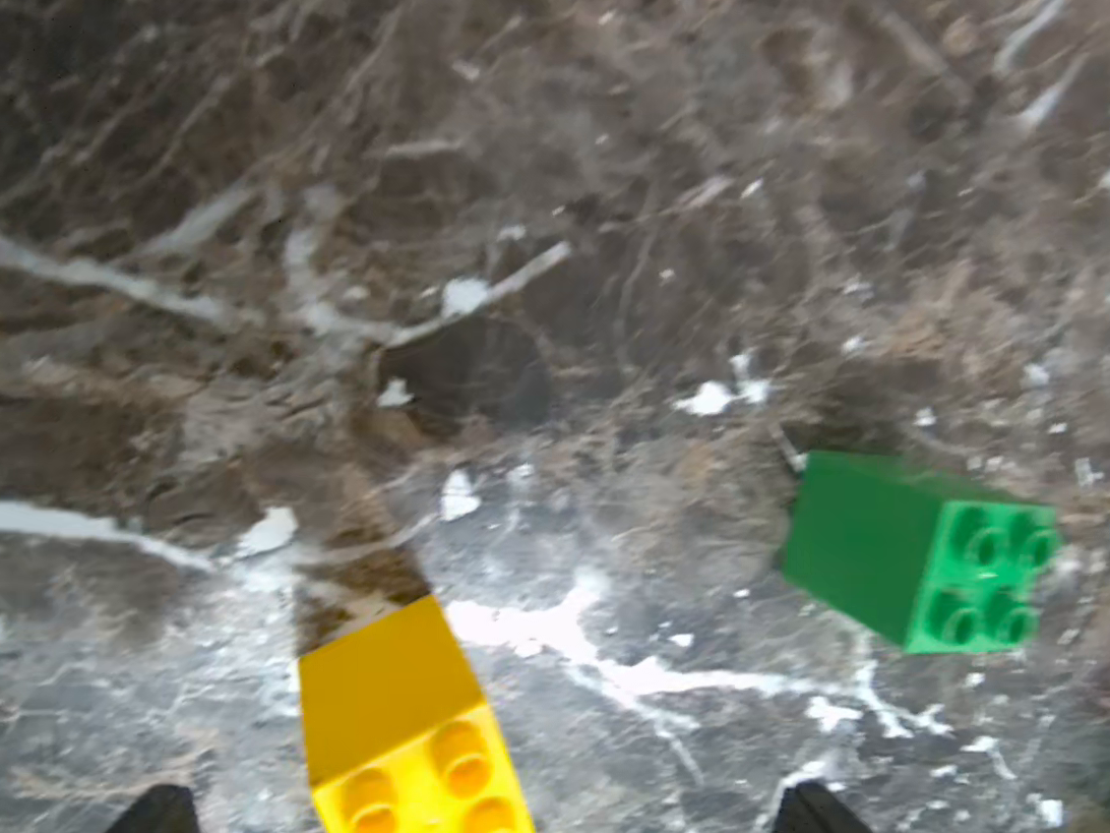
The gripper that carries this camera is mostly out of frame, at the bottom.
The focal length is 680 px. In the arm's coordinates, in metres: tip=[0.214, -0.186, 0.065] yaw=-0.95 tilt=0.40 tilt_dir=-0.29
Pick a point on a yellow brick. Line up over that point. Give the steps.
Yellow brick: pixel (416, 789)
Spot straight below the gripper: (443, 740)
Error right in the picture: about -0.005 m
Error up in the picture: about -0.007 m
Picture right, in the arm's axes = (cos(yaw), sin(yaw)) = (cos(-0.95), sin(-0.95)) = (0.582, -0.813)
Picture up, in the arm's axes = (-sin(yaw), cos(yaw)) = (0.813, 0.582)
Move = error right * picture right + error up * picture up = -0.005 * (0.582, -0.813) + (-0.007) * (0.813, 0.582) = (-0.009, 0.000) m
Goal = tip + move = (0.214, -0.186) + (-0.009, 0.000) = (0.205, -0.186) m
Distance to move = sqrt((-0.009)^2 + 0.000^2) = 0.009 m
Lined up before the move (within 0.02 m)? 0.009 < 0.02, so yes
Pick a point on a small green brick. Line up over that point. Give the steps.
Small green brick: pixel (924, 552)
Spot straight below the gripper: (443, 740)
Error right in the picture: about 0.103 m
Error up in the picture: about 0.017 m
Picture right, in the arm's axes = (cos(yaw), sin(yaw)) = (cos(-0.95), sin(-0.95)) = (0.582, -0.813)
Picture up, in the arm's axes = (-sin(yaw), cos(yaw)) = (0.813, 0.582)
Move = error right * picture right + error up * picture up = 0.103 * (0.582, -0.813) + 0.017 * (0.813, 0.582) = (0.074, -0.074) m
Goal = tip + move = (0.214, -0.186) + (0.074, -0.074) = (0.288, -0.260) m
Distance to move = sqrt(0.074^2 + (-0.074)^2) = 0.105 m
Lined up before the move (within 0.02 m)? 0.105 >= 0.02, so no
